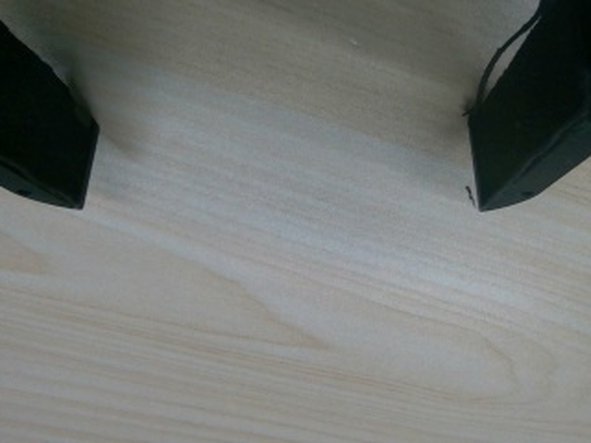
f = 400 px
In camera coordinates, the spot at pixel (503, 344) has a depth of 5 inches.
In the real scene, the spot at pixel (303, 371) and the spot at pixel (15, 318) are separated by 4 inches, point to point.
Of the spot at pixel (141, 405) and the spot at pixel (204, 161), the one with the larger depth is the spot at pixel (141, 405).
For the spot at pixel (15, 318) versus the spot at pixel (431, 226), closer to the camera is the spot at pixel (431, 226).
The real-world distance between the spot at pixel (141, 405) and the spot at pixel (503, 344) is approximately 5 inches.
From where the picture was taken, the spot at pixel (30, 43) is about 4 inches away.
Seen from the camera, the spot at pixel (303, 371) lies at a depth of 5 inches.
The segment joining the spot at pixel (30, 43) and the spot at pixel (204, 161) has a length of 2 inches.
